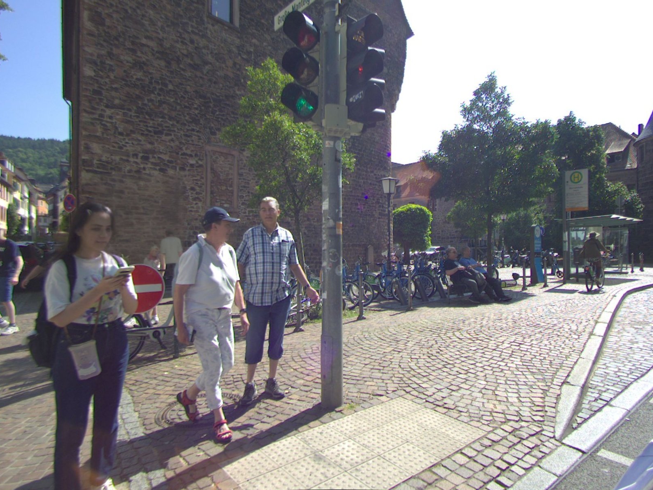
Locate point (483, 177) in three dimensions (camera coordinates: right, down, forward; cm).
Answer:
(473, -196, 1205)

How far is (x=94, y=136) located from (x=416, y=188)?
10.5 meters

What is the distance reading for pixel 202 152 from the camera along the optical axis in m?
14.9

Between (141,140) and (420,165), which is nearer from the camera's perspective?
(141,140)

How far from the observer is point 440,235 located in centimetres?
5985

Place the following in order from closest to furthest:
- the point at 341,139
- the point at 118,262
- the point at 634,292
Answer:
the point at 118,262, the point at 341,139, the point at 634,292

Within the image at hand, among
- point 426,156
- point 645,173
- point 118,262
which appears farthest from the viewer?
point 645,173

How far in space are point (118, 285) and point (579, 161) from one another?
132 ft

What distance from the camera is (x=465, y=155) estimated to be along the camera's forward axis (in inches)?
528

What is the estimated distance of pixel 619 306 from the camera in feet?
27.6

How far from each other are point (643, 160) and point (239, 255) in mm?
49165

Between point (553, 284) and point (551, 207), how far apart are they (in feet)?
131

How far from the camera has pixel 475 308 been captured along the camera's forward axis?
26.4 ft

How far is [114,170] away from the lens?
12801mm

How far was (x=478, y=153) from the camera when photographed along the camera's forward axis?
513 inches

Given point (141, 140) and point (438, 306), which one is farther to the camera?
point (141, 140)

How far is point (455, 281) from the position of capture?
9533mm

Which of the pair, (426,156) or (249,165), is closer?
(249,165)

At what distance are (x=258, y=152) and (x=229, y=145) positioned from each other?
1.46 meters

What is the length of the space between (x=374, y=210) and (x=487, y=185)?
27.1ft

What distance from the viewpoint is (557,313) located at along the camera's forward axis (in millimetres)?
7306

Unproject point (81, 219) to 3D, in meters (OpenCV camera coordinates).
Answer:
(-1.28, -0.13, 2.17)

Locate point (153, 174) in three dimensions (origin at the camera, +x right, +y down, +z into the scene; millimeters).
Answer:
(-5747, -2266, 13633)
